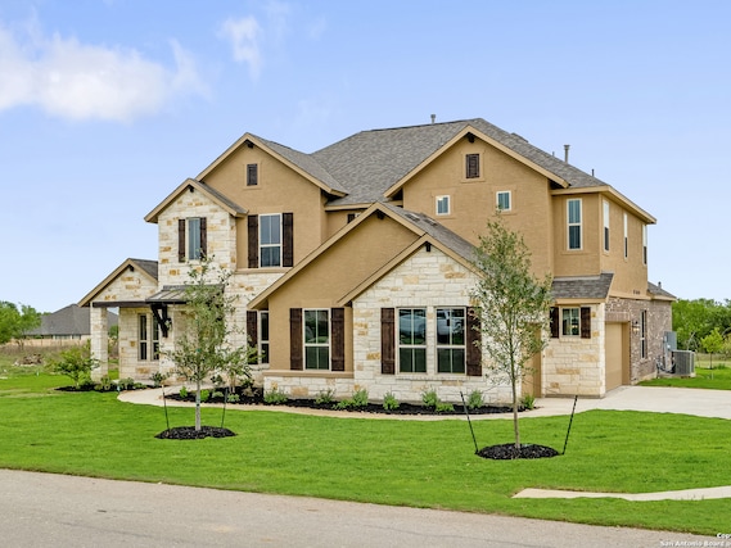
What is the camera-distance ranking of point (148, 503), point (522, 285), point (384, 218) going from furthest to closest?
point (384, 218), point (522, 285), point (148, 503)

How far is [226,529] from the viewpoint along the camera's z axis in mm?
9724

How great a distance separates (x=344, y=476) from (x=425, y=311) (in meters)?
10.5

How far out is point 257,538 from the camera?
927cm

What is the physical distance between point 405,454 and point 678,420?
7.37 metres

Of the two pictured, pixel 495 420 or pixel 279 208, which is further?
pixel 279 208

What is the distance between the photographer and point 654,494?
11558mm

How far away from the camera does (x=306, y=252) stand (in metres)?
29.2

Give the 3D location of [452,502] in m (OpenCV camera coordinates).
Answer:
(1.13, 2.95, 11.06)

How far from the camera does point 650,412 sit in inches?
809

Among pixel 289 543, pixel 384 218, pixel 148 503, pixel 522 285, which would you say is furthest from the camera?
pixel 384 218

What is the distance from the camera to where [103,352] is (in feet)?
107

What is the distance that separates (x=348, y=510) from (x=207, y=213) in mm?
20705

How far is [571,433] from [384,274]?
7964 millimetres

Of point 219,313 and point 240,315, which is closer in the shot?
point 219,313

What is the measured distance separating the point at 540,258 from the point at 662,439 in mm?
10801

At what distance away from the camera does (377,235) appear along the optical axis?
2528cm

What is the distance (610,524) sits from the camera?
9.82 metres

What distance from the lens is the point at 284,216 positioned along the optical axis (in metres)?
29.7

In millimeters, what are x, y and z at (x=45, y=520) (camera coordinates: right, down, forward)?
(-3860, 2976, 10310)

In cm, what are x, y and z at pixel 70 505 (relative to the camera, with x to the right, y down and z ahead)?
(-388, 303, 1121)

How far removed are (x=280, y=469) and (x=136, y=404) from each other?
11983 mm

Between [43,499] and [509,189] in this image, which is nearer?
[43,499]
